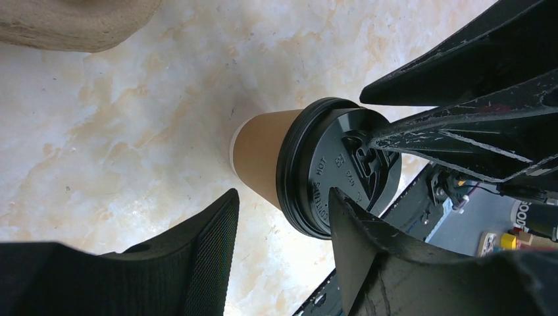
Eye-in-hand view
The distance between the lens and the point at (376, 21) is 319 millimetres.
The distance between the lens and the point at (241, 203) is 251 millimetres.
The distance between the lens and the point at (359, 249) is 87 millimetres.
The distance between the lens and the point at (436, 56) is 147 millimetres.
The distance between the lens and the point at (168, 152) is 206 millimetres.
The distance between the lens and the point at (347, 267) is 104 millimetres.
